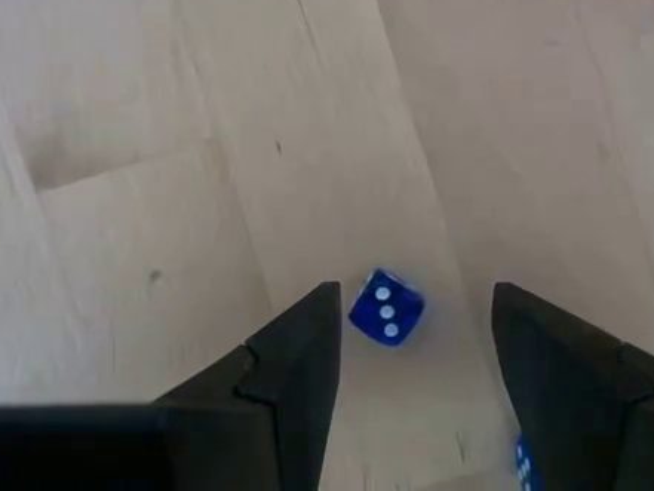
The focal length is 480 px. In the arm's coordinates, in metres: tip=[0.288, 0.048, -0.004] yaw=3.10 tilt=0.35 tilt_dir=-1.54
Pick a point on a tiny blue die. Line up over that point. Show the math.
Tiny blue die: at (386, 309)
Going straight down, the gripper lands at: (424, 306)
Error right in the picture ≈ -0.009 m
Error up in the picture ≈ -0.001 m
Picture right, in the arm's axes = (cos(yaw), sin(yaw)) = (cos(3.10), sin(3.10)) = (-0.999, 0.042)
Picture up, in the arm's axes = (-sin(yaw), cos(yaw)) = (-0.042, -0.999)
Move = error right · picture right + error up · picture up = -0.009 · (-0.999, 0.042) + (-0.001) · (-0.042, -0.999) = (0.009, 0.001) m
Target = tip + move = (0.288, 0.048) + (0.009, 0.001) = (0.297, 0.049) m
Distance to move = √(0.009² + 0.001²) = 0.009 m
Lined up before the move (within 0.02 m)? 0.009 < 0.02, so yes
